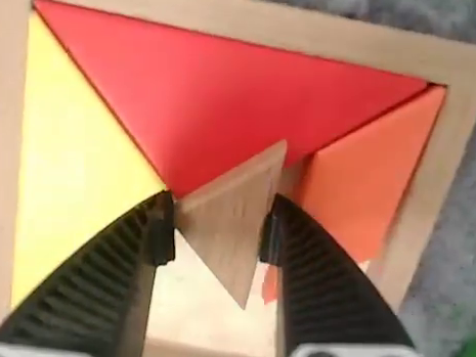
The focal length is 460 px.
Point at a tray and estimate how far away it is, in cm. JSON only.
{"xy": [246, 11], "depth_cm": 11.2}
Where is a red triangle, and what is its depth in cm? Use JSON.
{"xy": [225, 94], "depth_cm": 11.9}
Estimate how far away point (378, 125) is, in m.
0.118
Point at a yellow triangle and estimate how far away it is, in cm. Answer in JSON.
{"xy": [73, 167], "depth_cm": 12.8}
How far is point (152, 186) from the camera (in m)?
0.129
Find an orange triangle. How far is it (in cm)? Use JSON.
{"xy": [363, 177], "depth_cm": 12.4}
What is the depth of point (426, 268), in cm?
14.1
